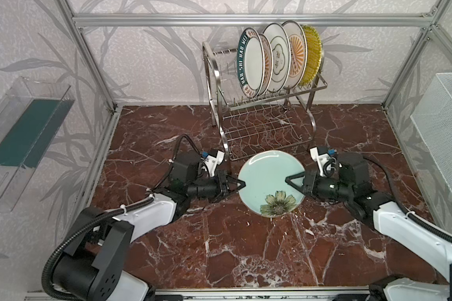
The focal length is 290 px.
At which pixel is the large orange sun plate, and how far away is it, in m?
(296, 37), 0.845 m
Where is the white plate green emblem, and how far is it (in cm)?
(278, 36), 84.2 cm
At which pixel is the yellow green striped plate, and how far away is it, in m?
(313, 44), 0.850 m
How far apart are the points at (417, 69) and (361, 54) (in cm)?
21.7
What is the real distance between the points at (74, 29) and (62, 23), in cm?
3.8
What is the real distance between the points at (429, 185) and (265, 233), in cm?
62.4
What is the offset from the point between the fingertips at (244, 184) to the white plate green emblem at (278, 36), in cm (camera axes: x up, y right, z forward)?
43.2, 9.9, -0.2
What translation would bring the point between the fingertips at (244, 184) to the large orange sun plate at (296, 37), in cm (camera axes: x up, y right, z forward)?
42.9, 15.2, 0.1
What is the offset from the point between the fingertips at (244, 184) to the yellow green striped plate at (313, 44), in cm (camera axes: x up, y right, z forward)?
41.2, 20.2, 0.6
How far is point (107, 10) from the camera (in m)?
0.96
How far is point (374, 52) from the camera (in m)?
1.10
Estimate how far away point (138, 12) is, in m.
0.96
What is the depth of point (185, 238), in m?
0.88
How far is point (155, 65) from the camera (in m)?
1.13
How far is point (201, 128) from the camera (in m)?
1.17
